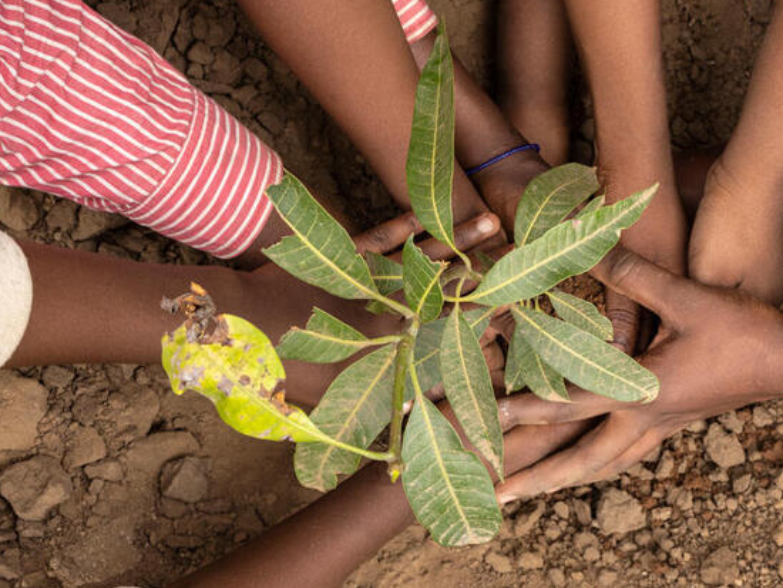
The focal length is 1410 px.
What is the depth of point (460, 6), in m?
1.084
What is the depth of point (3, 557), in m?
0.948
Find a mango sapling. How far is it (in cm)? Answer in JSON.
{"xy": [420, 332], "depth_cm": 75.9}
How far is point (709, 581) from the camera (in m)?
0.949
